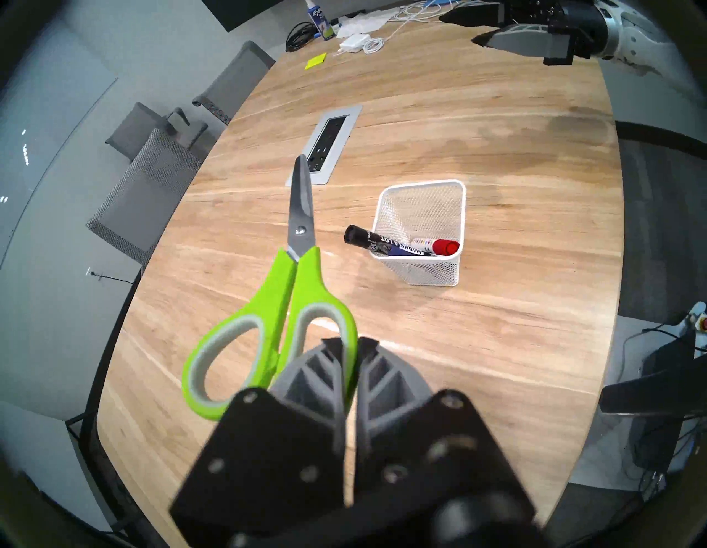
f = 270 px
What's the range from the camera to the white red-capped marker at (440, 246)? about 27.4 cm
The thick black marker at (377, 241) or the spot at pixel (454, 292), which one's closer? the thick black marker at (377, 241)
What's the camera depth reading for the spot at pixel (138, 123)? about 179.9 cm
